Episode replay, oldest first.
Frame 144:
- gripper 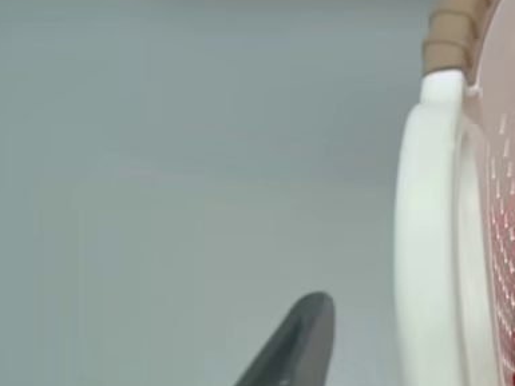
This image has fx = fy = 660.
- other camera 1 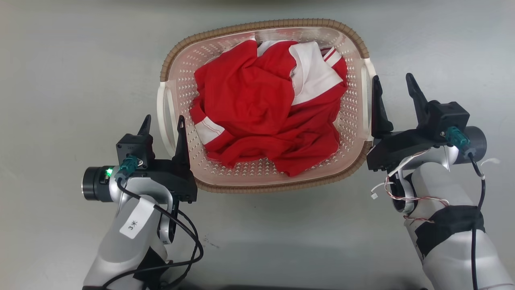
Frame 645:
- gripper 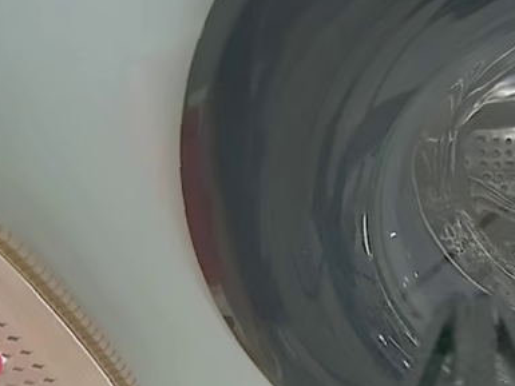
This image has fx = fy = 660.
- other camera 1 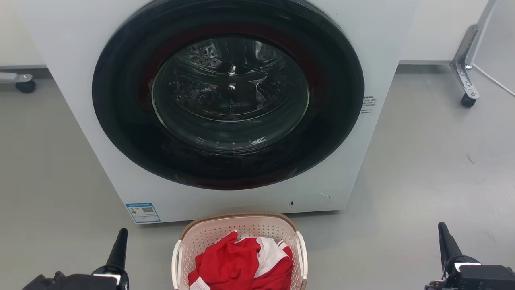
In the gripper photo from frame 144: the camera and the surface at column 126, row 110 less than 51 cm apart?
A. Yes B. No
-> A
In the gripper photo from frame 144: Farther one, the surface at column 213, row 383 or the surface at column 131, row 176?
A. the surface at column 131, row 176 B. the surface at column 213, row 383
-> A
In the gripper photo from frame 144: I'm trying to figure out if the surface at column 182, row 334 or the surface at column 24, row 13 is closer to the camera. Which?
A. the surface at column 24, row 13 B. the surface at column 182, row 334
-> B
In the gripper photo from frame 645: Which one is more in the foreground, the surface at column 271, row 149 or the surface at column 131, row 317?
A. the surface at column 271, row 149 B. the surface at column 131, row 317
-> A
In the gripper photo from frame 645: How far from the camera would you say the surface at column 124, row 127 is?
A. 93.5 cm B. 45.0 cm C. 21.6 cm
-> B
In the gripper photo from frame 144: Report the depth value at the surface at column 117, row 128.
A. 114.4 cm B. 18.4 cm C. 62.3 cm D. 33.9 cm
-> D
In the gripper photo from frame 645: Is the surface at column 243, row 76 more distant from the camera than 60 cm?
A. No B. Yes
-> A
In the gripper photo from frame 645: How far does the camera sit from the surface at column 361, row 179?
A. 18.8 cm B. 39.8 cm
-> B
